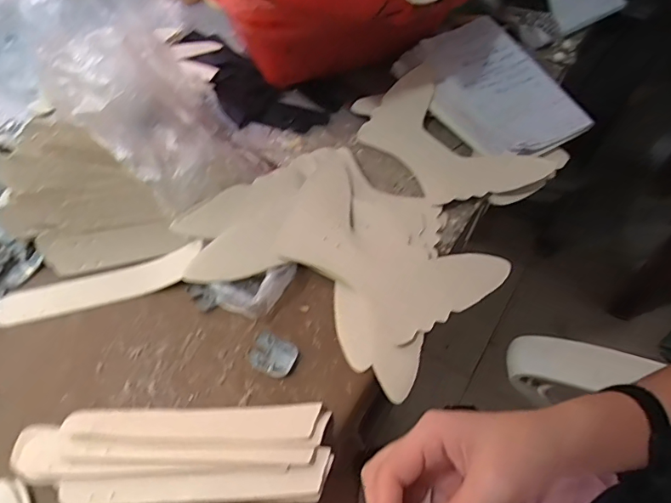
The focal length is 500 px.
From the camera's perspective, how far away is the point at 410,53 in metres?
0.65

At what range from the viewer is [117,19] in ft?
2.20

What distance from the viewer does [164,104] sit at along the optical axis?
477 mm

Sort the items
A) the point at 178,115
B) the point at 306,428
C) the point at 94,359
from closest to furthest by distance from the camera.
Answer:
the point at 306,428
the point at 94,359
the point at 178,115

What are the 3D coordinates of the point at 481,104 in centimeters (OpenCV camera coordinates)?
(18.6, -18.6, 63.3)

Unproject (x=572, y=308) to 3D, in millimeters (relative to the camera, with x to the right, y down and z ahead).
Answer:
(612, 148, 1286)

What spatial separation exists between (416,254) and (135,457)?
11.38 inches

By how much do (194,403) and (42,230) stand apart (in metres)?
0.22

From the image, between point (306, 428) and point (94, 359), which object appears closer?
point (306, 428)

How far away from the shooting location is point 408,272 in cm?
46.3

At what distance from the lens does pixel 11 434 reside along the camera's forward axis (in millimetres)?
371

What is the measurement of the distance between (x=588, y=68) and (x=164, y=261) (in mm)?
895

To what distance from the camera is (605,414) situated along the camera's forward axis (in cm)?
34.2

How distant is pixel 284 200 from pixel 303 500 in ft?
0.88

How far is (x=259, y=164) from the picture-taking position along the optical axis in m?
0.52

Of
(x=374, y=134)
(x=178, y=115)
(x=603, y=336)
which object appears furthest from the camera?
(x=603, y=336)

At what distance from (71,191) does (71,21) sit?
1.112 feet

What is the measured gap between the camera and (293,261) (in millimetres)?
461

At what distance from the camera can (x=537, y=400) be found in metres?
0.59

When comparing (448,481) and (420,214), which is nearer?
(448,481)

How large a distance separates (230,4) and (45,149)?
24.3cm

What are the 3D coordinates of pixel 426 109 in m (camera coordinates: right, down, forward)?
(0.113, -0.176, 0.617)

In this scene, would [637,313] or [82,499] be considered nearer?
[82,499]
